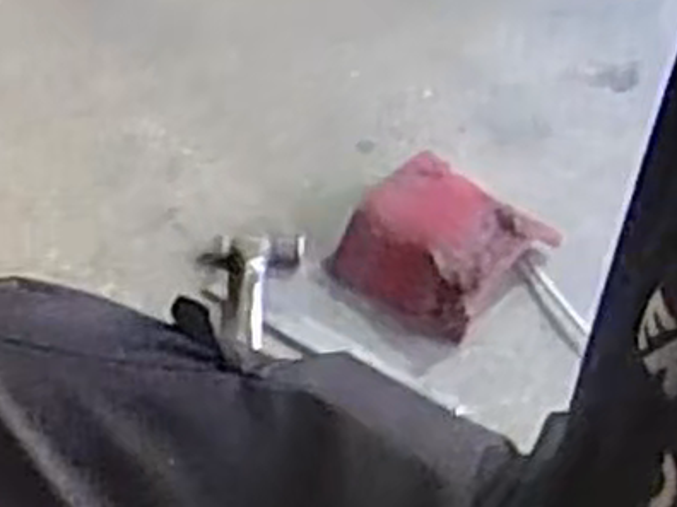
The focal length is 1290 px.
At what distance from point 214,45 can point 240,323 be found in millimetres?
398

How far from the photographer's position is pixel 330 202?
129.0 cm

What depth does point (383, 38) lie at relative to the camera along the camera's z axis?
4.850 ft

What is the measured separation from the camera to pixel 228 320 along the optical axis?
1.228 meters

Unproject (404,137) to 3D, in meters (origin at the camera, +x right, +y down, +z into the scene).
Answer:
(0.069, -0.122, 1.373)

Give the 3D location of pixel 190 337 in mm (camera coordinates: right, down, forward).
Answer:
(-75, 42, 648)

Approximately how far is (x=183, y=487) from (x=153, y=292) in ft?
2.111

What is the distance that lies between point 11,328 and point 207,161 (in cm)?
70.3

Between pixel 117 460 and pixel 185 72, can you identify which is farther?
pixel 185 72

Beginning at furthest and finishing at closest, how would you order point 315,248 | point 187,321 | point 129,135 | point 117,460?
point 129,135 → point 315,248 → point 187,321 → point 117,460

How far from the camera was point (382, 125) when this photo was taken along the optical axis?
1379mm

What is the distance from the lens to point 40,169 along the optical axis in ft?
4.332

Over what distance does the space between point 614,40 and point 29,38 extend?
65.5cm

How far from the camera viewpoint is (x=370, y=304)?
121.3 centimetres

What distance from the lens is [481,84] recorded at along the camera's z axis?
143.9 cm

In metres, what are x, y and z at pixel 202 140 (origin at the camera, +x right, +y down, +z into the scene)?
(-0.143, -0.118, 1.356)

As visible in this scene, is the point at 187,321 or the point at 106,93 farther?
the point at 106,93

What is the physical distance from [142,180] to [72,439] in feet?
2.409

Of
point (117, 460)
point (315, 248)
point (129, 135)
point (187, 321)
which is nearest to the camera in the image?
point (117, 460)

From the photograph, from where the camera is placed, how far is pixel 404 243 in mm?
1185

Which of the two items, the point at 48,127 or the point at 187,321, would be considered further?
the point at 48,127

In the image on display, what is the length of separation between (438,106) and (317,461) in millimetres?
864

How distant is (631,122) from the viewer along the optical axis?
1.392 metres
